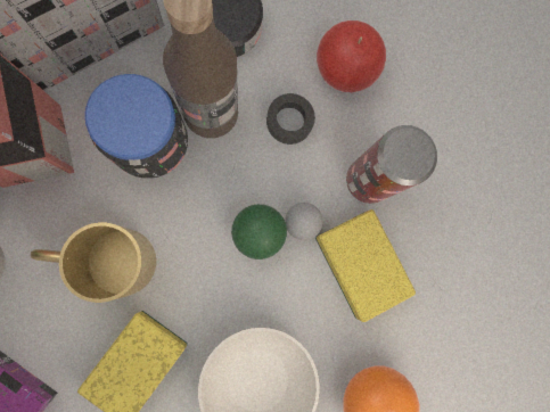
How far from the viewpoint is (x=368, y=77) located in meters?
0.50

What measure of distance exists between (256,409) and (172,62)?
34.8 centimetres

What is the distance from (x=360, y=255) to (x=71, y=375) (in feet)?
1.04

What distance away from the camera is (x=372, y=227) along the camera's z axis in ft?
1.65

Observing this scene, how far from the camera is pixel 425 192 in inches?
21.40

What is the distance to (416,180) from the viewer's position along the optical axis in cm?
40.6

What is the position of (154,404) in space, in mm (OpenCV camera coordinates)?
(-122, 202, 499)

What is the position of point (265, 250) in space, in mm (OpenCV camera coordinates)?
(-9, 44, 477)

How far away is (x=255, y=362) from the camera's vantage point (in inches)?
19.92

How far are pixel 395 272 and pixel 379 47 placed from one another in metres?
0.23

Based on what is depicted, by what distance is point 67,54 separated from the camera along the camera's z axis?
49.1 cm

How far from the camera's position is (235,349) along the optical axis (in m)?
0.50

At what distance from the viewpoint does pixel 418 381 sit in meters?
0.52

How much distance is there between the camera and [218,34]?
0.37m

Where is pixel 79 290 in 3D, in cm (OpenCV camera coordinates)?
(-17.4, 7.6, 44.1)

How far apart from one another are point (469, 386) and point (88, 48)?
0.54m
